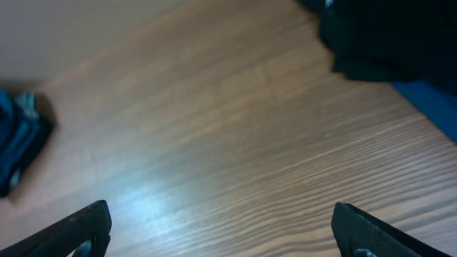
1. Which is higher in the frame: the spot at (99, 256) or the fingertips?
The fingertips.
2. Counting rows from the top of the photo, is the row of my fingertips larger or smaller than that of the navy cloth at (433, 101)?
Larger.
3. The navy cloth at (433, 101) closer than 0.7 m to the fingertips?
Yes.
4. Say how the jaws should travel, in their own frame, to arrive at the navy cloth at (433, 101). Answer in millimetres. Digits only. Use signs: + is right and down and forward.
324, 40, 276
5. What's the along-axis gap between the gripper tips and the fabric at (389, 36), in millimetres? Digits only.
339
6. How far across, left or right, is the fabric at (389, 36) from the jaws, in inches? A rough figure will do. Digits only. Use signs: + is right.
11
